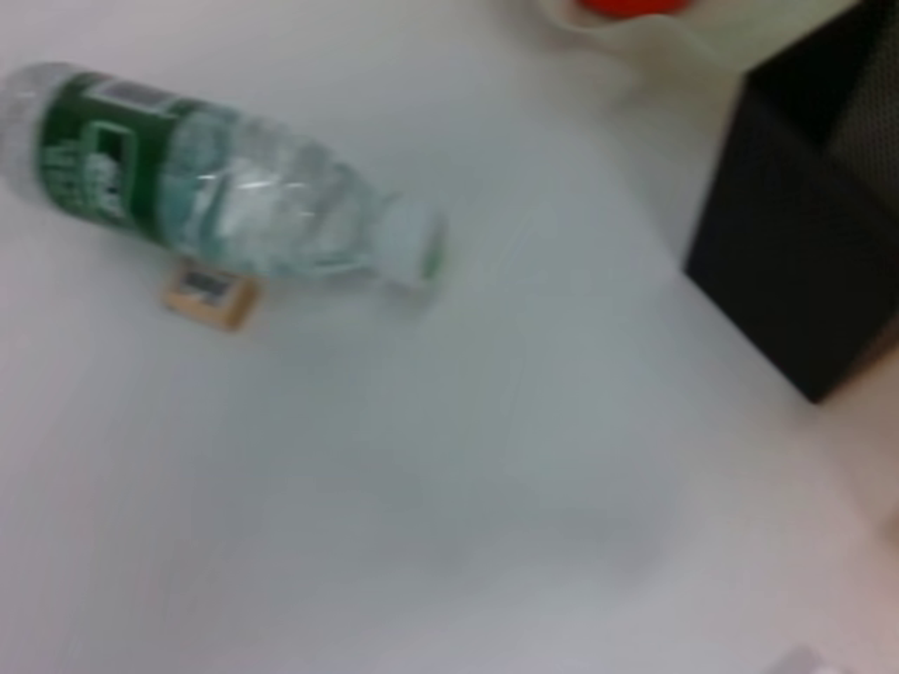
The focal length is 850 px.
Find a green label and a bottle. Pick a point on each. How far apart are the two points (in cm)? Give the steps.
Green label: at (107, 129), depth ≈ 31.3 cm
Bottle: at (201, 179), depth ≈ 30.9 cm
Difference across the image ≈ 4.0 cm
Depth difference = 31.3 − 30.9 = 0.4 cm
Straight-line distance = √(difference across the image² + depth difference²) = √(4.0² + 0.4²) = 4.0 cm
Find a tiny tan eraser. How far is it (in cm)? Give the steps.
Pixel: (217, 298)
Edges: (172, 282), (250, 308)
Size in the image = √((250 − 172)² + (308 − 282)²) = 82 px
Real size ≈ 3.2 cm
Distance = focal length × real size / size in the image = 850 × 3.2 / 82 = 33.2 cm
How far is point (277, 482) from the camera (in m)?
0.314
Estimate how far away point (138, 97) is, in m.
0.321
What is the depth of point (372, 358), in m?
0.332
